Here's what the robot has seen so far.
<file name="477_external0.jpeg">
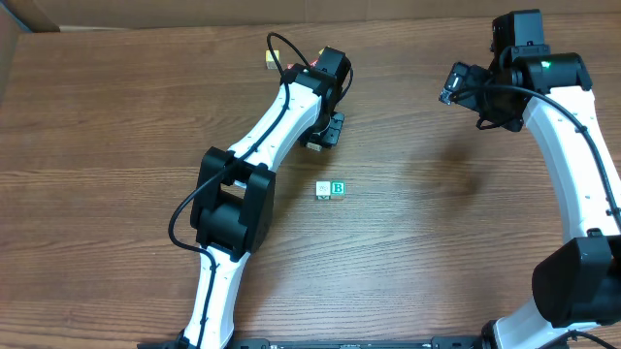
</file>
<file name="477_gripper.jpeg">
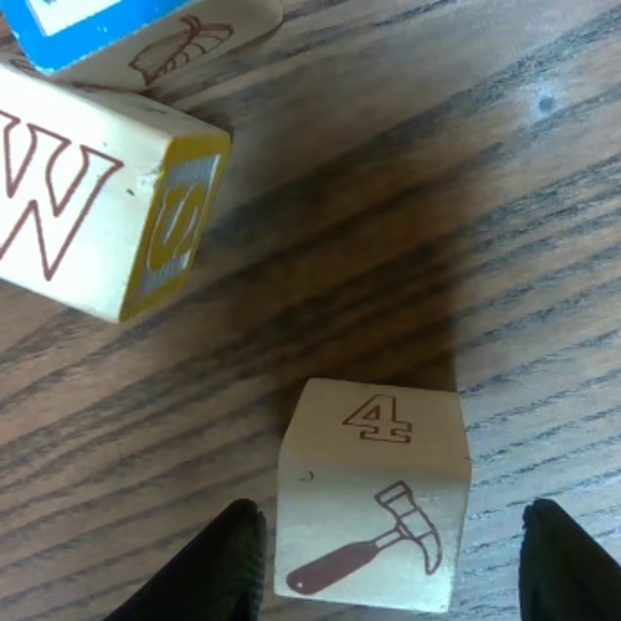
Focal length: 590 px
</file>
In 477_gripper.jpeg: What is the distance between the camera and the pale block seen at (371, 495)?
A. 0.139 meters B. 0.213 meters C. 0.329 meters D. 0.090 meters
D
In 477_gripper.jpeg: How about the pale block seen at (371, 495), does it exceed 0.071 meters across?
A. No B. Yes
A
